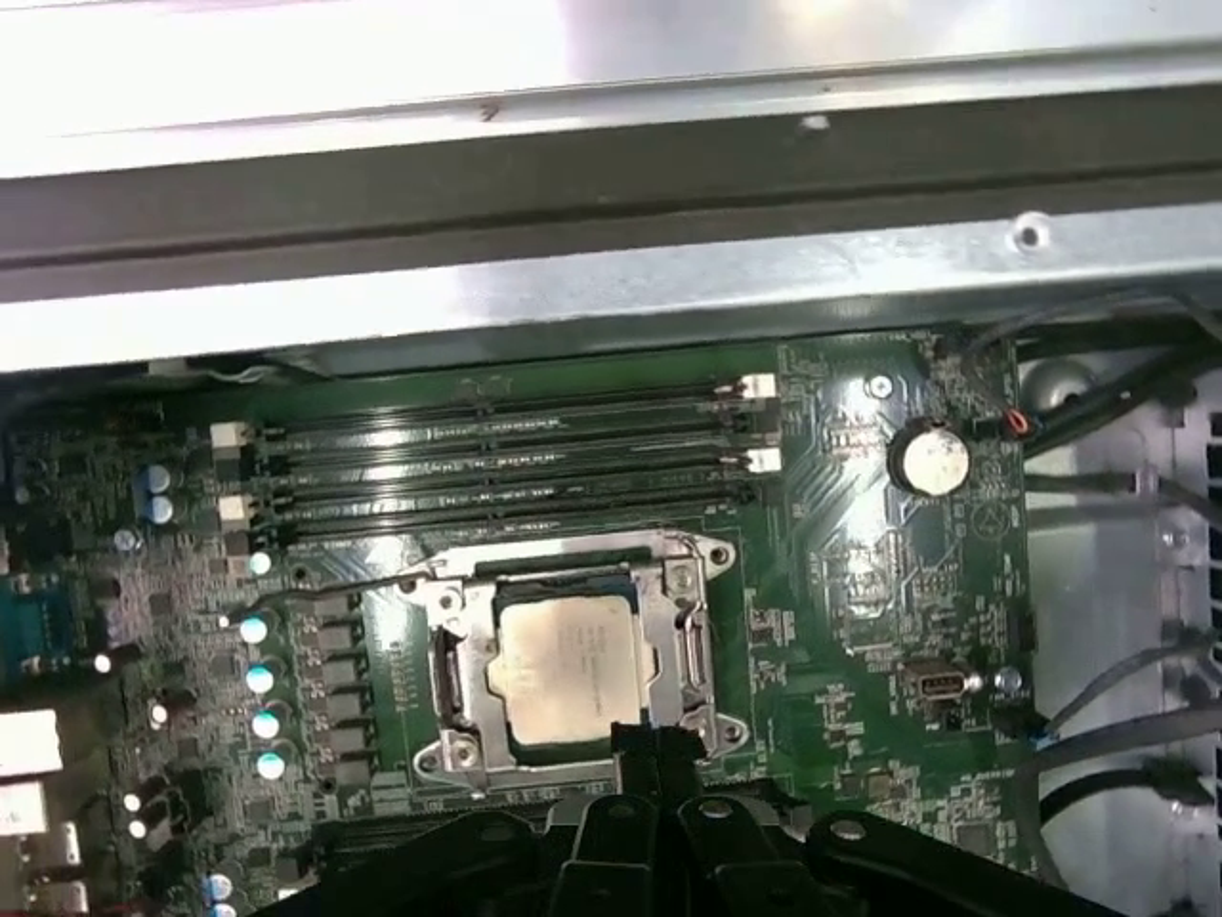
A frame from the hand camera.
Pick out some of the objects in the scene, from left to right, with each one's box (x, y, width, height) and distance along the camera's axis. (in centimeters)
1. green motherboard: [4, 332, 1029, 583]; 23.6 cm
2. silver capacitor: [145, 495, 31, 30]; 21.9 cm
3. black memory slot: [277, 483, 479, 61]; 22.9 cm
4. metal CPU socket: [409, 529, 338, 264]; 22.5 cm
5. black cable: [1014, 701, 208, 187]; 17.8 cm
6. black cable: [1016, 317, 185, 48]; 24.6 cm
7. black cable: [1023, 338, 199, 120]; 24.0 cm
8. black cable: [1041, 760, 171, 65]; 24.9 cm
9. black cable: [1044, 630, 174, 106]; 24.9 cm

